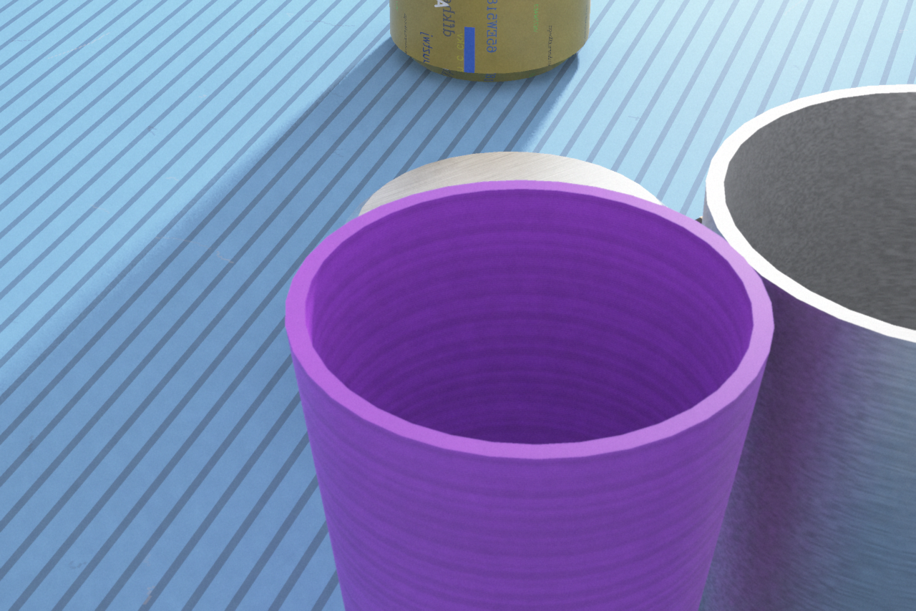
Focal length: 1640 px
the spot at pixel 532,170 camera depth: 16 inches
depth reading for the spot at pixel 652,237: 11 inches
the spot at pixel 490,17 distance to camera: 20 inches
range offset the spot at pixel 879,79 behind the spot at pixel 722,229: 10 inches
the spot at pixel 490,17 distance from the spot at pixel 722,229: 10 inches
the spot at pixel 530,493 depth from viewpoint: 9 inches
